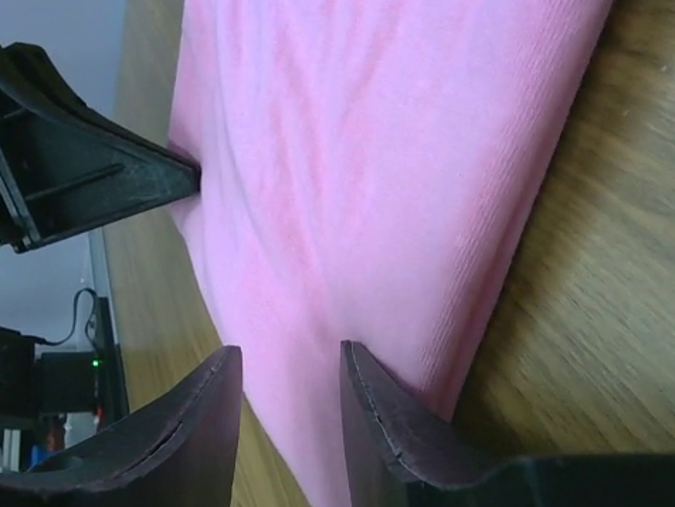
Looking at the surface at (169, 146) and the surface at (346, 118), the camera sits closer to the surface at (346, 118).
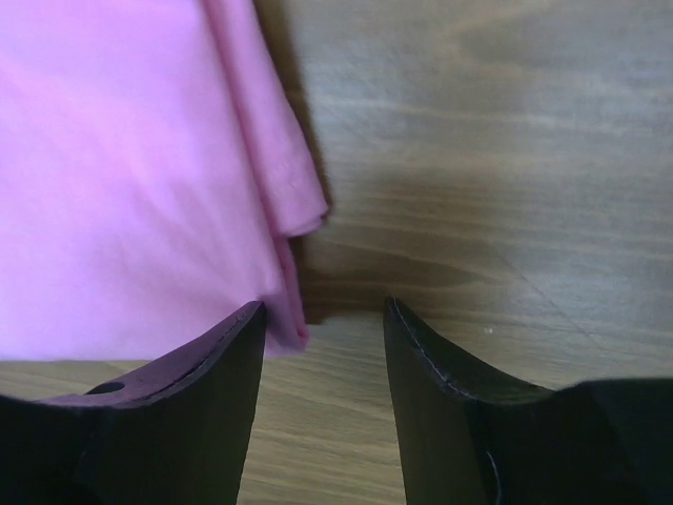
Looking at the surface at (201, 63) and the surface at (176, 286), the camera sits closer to the surface at (201, 63).
